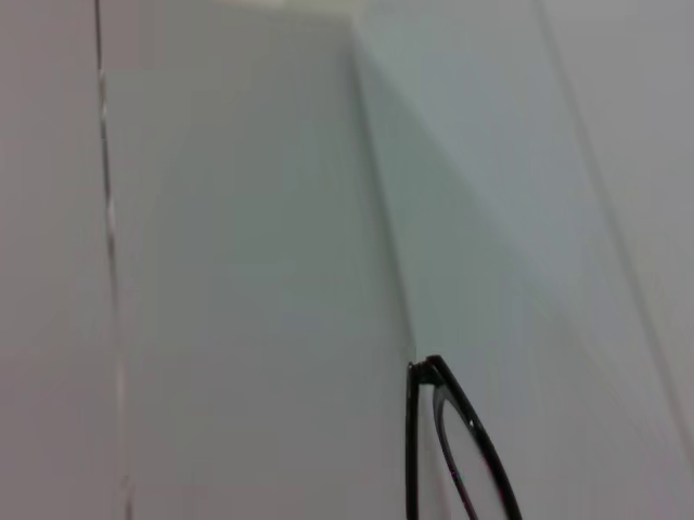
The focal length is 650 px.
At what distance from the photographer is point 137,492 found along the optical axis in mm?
601

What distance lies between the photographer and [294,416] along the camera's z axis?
69.7cm

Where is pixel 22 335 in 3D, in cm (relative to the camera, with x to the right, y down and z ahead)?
(-31.1, 6.9, 62.2)

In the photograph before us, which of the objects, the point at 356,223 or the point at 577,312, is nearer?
the point at 577,312

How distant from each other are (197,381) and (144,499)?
121mm

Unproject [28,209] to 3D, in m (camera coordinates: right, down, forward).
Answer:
(-0.329, -0.053, 0.670)

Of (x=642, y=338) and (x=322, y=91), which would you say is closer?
(x=642, y=338)

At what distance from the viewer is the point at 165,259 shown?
0.707 meters

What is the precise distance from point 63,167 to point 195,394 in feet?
0.919

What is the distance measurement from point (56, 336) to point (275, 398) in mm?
223

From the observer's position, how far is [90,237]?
0.684m

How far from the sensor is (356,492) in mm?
689

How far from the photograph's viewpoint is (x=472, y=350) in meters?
0.723

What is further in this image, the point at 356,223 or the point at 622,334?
the point at 356,223

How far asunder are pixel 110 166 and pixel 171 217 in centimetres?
8.6

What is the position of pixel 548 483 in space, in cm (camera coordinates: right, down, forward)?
(18.1, 20.7, 61.9)

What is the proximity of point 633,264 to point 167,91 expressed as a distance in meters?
0.556

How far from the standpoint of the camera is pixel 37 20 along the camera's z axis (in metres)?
0.754

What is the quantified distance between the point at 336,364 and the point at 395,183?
0.844 ft

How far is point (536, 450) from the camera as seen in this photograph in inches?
24.98

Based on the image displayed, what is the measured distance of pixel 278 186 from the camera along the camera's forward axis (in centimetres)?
80.4
